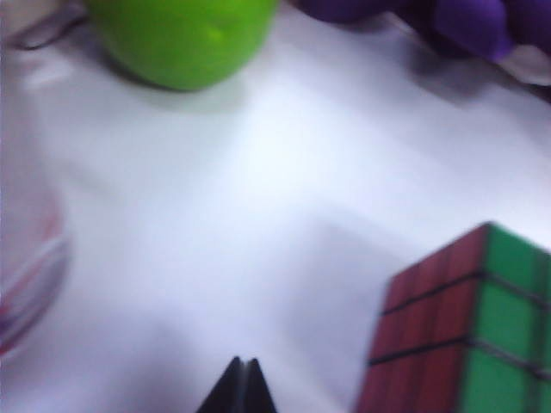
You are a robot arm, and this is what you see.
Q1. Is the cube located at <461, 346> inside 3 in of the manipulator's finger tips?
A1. Yes

